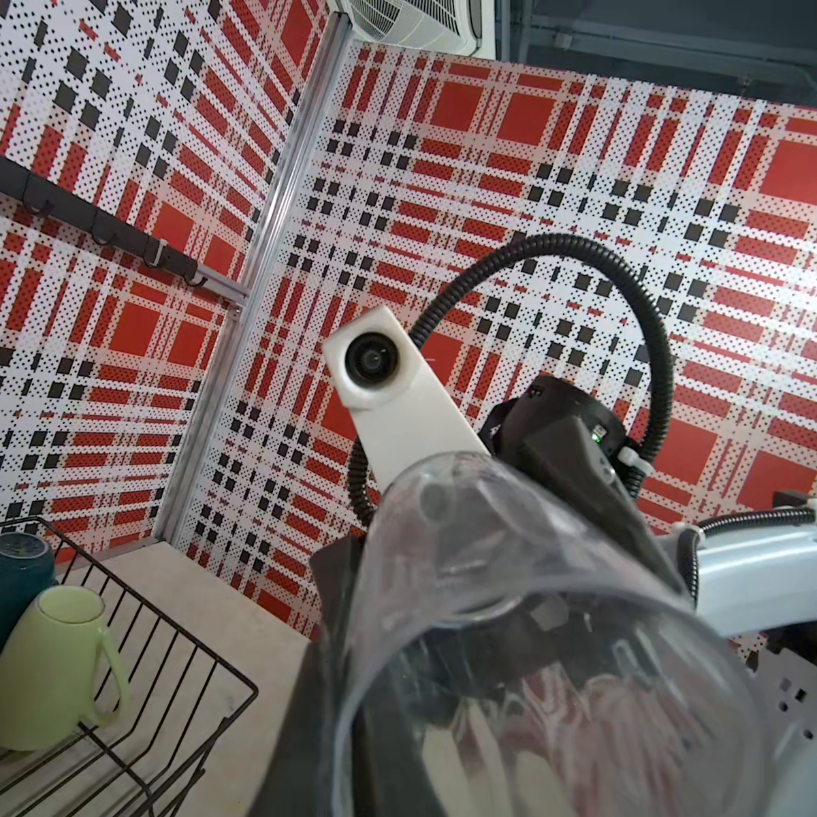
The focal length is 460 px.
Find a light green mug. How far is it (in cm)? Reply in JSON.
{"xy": [37, 702], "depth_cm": 38.6}
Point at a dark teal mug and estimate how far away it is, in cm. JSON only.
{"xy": [5, 574], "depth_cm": 41.8}
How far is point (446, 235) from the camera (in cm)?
75.5
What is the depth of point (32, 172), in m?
0.450
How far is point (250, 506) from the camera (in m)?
0.859
